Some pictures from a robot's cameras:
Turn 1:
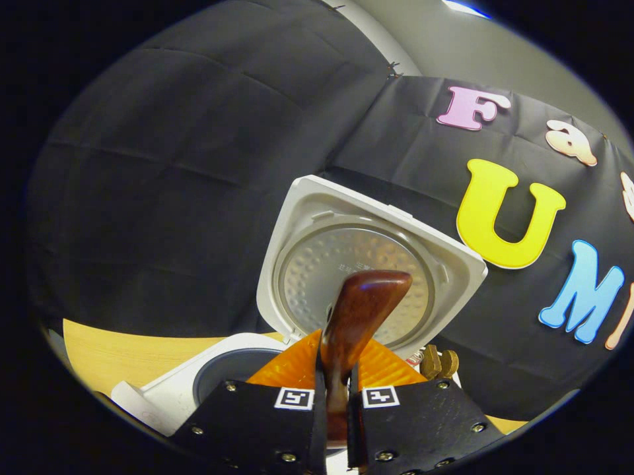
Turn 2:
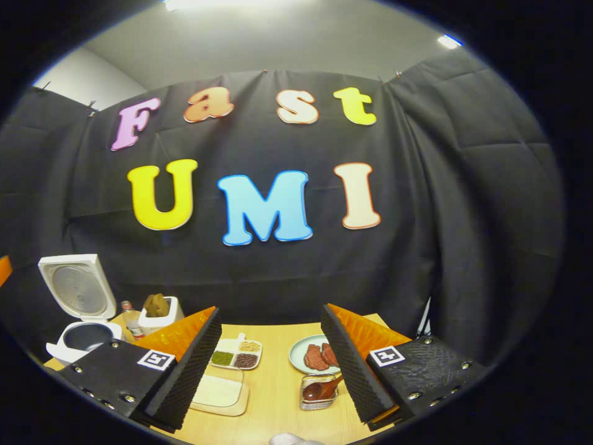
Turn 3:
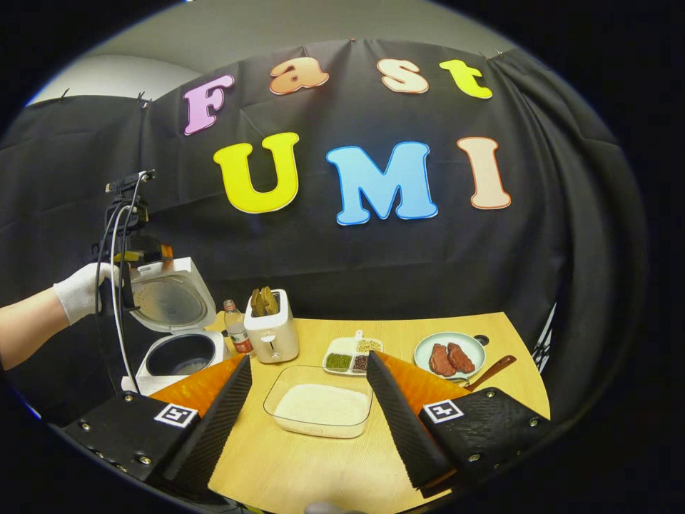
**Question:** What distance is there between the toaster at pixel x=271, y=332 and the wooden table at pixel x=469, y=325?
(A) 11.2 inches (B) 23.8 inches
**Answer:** (B)

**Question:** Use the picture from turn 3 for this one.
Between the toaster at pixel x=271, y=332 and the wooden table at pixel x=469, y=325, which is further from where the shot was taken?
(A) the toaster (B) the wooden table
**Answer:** (B)

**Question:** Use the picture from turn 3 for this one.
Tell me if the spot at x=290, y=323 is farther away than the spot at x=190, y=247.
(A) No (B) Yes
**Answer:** (A)

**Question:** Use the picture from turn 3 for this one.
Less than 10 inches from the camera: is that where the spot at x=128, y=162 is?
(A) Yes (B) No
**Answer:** (B)

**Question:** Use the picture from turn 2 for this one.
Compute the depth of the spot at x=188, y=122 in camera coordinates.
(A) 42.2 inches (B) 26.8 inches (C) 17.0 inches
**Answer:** (B)

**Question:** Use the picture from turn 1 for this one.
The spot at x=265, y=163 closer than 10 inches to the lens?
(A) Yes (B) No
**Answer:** (B)

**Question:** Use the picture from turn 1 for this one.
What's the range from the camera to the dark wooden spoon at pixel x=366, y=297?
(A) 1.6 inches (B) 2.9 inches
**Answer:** (B)

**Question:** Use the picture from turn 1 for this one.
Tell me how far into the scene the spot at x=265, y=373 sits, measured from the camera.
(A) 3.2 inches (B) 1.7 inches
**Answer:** (A)

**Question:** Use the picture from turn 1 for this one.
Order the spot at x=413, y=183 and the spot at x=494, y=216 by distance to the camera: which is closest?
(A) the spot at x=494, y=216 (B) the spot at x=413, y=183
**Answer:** (A)

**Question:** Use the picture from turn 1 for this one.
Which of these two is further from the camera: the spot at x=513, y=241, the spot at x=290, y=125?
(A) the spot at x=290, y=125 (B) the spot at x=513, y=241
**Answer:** (A)

